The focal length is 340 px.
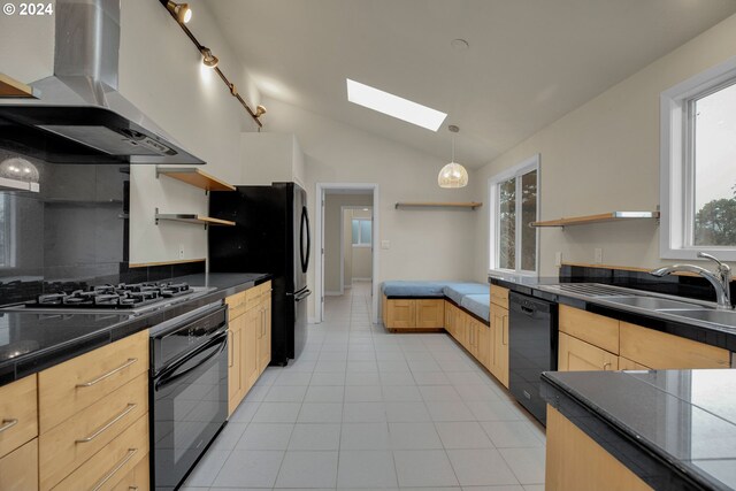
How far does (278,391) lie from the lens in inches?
111

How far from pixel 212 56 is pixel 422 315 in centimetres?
380

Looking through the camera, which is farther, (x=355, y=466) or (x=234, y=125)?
(x=234, y=125)

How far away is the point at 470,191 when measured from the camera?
5.44m

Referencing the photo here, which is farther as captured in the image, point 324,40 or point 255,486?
point 324,40

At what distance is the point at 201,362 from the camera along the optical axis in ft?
5.81

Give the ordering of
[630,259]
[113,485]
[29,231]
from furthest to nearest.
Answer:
[630,259], [29,231], [113,485]

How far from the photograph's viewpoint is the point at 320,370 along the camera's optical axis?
329 centimetres

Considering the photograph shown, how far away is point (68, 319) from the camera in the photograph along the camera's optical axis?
1240mm

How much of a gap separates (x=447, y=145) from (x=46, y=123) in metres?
4.25

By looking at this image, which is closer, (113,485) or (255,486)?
(113,485)

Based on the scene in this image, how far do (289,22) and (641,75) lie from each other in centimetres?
280

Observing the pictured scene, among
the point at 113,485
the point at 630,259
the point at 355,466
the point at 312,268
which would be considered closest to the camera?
the point at 113,485

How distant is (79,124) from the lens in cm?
150

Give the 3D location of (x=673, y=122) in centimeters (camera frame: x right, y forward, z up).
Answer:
(186, 208, 75)

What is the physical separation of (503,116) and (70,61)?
11.3ft

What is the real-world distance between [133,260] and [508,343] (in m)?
2.76

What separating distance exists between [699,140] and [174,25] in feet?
12.3

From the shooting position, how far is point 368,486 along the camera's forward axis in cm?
171

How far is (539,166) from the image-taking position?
3.54 m

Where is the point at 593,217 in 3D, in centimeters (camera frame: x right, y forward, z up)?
(153, 230, 19)

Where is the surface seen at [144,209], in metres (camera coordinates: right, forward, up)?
(-1.54, 2.36, 0.25)

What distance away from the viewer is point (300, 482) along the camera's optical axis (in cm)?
174
